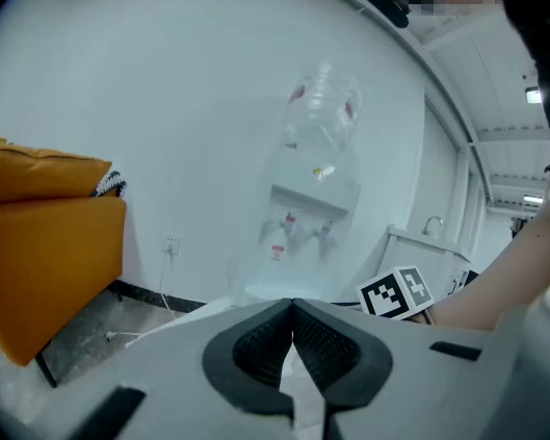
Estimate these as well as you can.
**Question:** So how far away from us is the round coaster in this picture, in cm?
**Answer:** not found

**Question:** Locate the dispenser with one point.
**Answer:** (311, 186)

